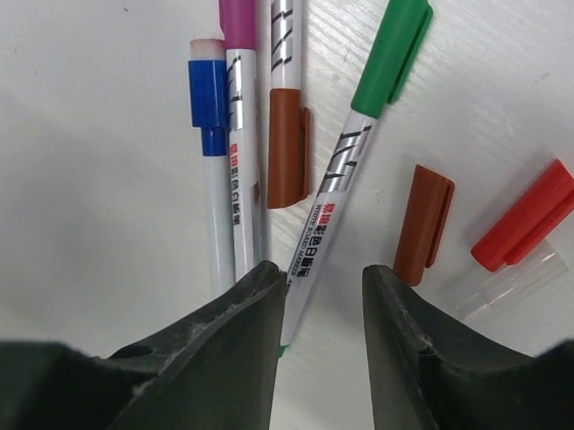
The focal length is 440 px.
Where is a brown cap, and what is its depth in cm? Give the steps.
Position in the image: (430, 198)
Opposite edges: (404, 223), (442, 231)
Apparent size = sqrt((442 - 404)^2 + (231 - 223)^2) = 39 px
True size ≈ 1.4 cm
Depth = focal length * true size / apparent size = 440 * 1.4 / 39 = 15.8 cm
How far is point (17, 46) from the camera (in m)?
0.17
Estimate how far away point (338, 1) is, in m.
0.15
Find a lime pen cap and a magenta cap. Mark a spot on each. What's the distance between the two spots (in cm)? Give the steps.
Lime pen cap: pixel (406, 18), depth ≈ 13.5 cm
Magenta cap: pixel (244, 10), depth ≈ 14.5 cm
Offset across the image ≈ 5.3 cm
Depth offset = 14.5 - 13.5 = 1.0 cm
Straight-line distance = sqrt(offset across the image^2 + depth offset^2) = sqrt(5.3^2 + 1.0^2) = 5.4 cm
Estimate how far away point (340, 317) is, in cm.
17.3
